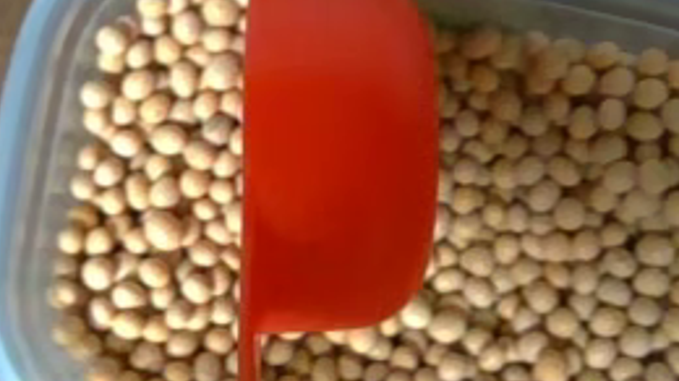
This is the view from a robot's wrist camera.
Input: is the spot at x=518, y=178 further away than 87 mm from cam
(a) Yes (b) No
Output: (a) Yes
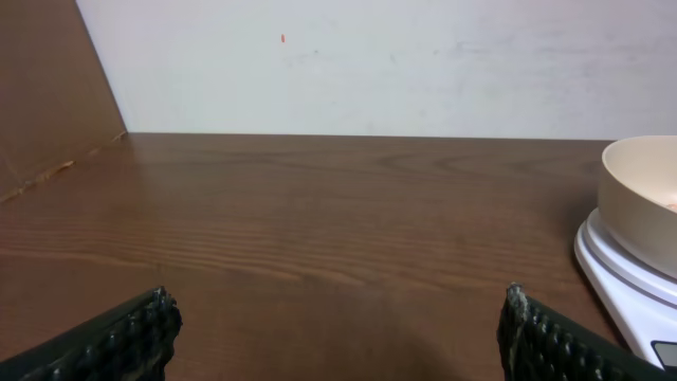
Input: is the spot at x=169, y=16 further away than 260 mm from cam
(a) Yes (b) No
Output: (a) Yes
